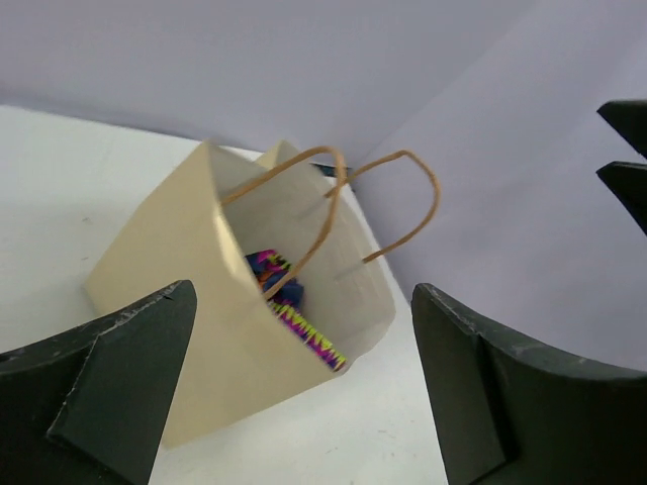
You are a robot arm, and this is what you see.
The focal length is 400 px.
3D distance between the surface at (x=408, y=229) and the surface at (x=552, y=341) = 36.1 cm
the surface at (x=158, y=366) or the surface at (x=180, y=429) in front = The surface at (x=158, y=366)
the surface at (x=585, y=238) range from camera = 68.4 cm
